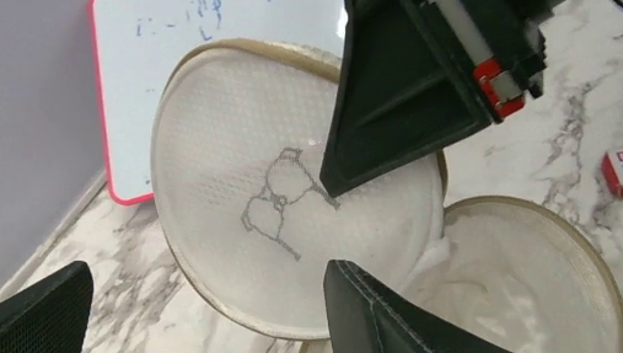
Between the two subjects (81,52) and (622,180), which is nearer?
(622,180)

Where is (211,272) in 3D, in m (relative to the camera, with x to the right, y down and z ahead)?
(-0.055, 0.052, 0.284)

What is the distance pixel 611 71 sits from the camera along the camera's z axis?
0.527 m

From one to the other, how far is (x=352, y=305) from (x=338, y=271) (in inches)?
0.65

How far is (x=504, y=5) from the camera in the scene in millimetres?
175

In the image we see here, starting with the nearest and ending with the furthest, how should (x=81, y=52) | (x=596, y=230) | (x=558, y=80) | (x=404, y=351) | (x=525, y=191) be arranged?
(x=404, y=351)
(x=596, y=230)
(x=525, y=191)
(x=558, y=80)
(x=81, y=52)

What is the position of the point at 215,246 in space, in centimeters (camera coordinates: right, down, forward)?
(-5.2, 3.8, 28.0)

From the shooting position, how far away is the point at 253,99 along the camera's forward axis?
0.252m

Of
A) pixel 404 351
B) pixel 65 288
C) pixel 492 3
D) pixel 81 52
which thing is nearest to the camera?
pixel 404 351

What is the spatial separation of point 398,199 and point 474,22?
0.294 ft

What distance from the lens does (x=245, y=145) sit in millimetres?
259

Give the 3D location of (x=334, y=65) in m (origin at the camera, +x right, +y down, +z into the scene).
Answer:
(0.009, -0.047, 0.233)

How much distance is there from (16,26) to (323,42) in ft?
1.206

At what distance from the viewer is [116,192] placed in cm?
59.5

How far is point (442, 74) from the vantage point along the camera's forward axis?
0.671ft

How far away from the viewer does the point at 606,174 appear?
0.450 meters

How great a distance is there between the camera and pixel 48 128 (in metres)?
0.656

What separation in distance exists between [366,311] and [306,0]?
1.736 ft

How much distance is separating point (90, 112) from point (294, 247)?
21.35 inches

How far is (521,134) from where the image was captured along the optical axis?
51.2 cm

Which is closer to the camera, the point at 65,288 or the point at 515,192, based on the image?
the point at 65,288

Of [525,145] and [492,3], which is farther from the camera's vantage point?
[525,145]

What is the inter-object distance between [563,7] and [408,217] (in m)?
0.466
